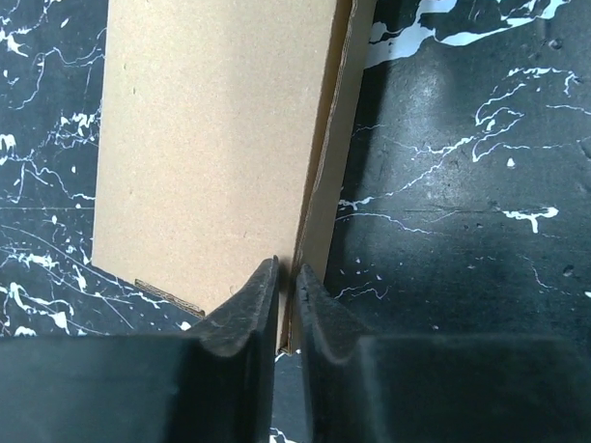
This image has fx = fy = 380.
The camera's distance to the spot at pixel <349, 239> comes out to 16.6 cm.
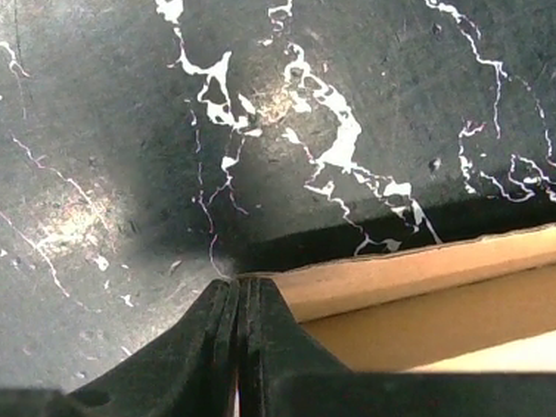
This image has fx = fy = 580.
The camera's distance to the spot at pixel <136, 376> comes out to 8.2 cm.
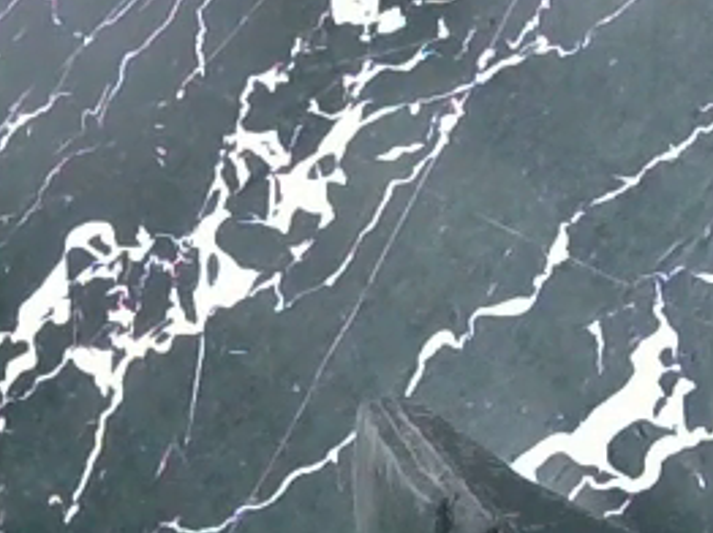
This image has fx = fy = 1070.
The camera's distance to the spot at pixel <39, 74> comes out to 34.9 cm.
